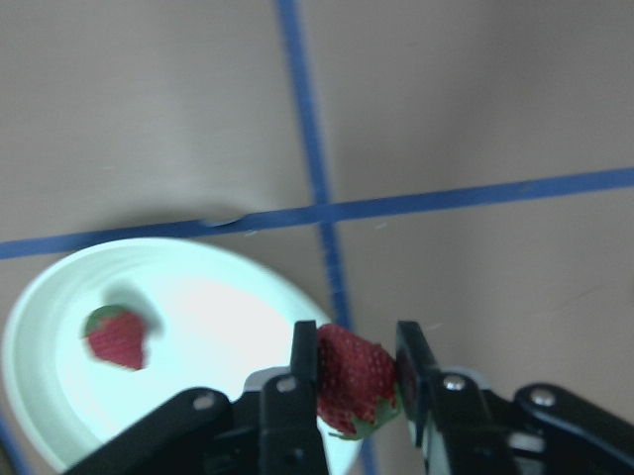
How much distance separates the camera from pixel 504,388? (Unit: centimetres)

26.6 centimetres

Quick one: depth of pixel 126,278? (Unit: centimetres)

24.5 centimetres

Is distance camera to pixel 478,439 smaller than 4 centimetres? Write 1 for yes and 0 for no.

0

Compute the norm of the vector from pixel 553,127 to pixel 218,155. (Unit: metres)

0.160 metres

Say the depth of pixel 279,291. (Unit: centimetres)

22.9 centimetres

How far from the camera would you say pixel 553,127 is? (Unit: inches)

8.5 inches

